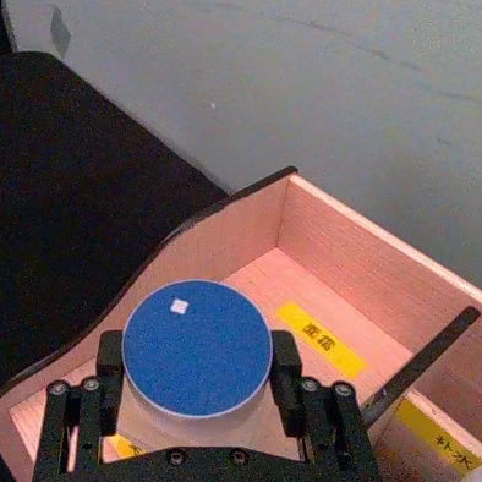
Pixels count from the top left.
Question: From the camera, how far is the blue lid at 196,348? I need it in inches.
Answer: It's about 5.9 inches away.

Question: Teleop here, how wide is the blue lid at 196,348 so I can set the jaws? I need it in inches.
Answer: Just about 1.8 inches.

